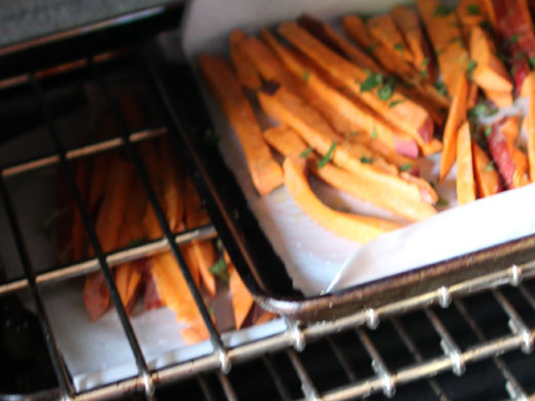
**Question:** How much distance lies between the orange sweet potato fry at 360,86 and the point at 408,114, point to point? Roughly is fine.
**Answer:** About 35 mm, straight-line.

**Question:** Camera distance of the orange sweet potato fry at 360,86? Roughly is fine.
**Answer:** Depth: 810 mm.

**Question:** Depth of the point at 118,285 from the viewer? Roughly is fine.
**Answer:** It's roughly 763 mm from the lens.

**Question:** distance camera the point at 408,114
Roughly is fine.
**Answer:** 788 mm or so.

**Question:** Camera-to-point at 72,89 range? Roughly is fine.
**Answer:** The camera is 886 mm from the point at 72,89.

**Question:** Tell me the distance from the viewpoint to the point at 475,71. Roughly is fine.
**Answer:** Maybe 812 mm.

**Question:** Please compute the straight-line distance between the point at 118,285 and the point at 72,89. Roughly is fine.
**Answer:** 165 mm or so.

